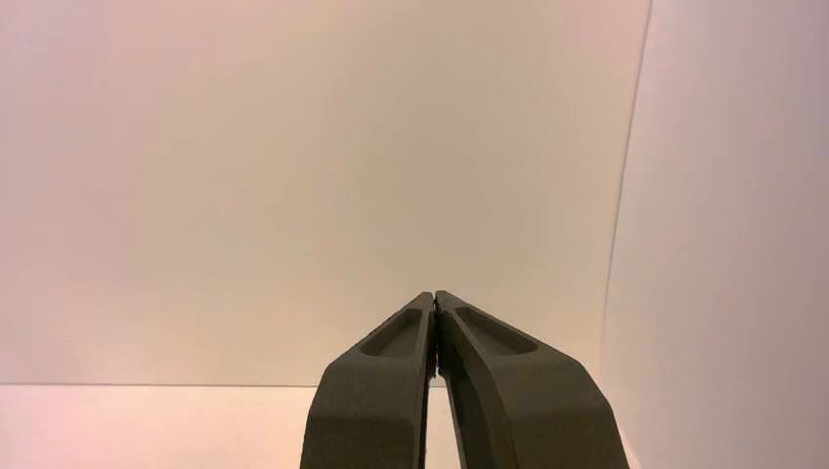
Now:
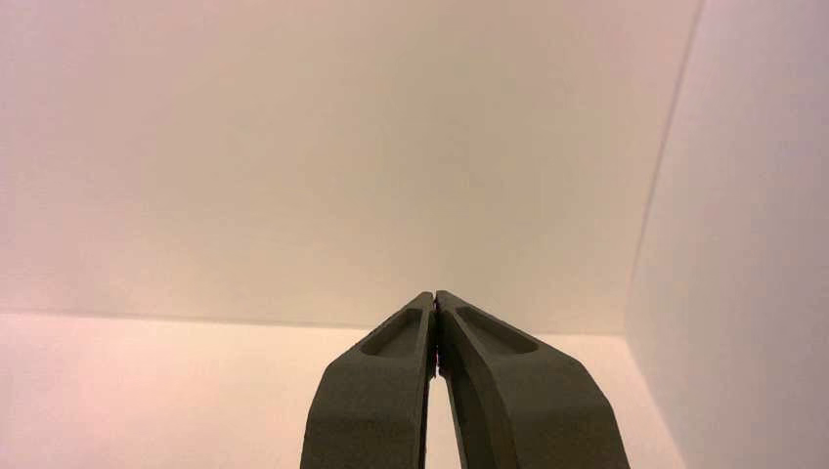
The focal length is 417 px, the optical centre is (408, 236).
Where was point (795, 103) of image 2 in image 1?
[714, 173]
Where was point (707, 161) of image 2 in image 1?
[650, 224]
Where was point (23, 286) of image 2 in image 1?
out of view
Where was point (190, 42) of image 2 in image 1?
[167, 120]
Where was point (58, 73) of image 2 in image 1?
[34, 149]
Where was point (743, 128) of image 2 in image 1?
[676, 194]
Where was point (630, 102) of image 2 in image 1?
[577, 171]
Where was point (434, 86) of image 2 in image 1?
[399, 159]
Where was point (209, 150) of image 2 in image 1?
[182, 220]
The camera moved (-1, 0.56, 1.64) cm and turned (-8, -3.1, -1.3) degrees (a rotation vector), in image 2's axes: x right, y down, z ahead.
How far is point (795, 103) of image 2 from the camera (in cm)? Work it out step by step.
Match in image 1: (714, 173)
Lens distortion: small
With the camera's turn undone = (714, 173) rotated by (8, 3.1, 1.3) degrees = (763, 115)
Parallax in x = 763 − 795 = -32 px
Pixels from centre = 763 − 408 = 355 px
Depth = (focal length × move right − pixels from centre × move ahead) ÷ parallax = (417 × (-1) − 355 × 1.64) ÷ (-32) = (-417 − 582.2) ÷ (-32) = -999.2 ÷ (-32) = 31.2 cm
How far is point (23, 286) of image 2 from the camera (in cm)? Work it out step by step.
Match in image 1: out of view, so can't triangulate
Estimated depth ≈ 58.3 cm
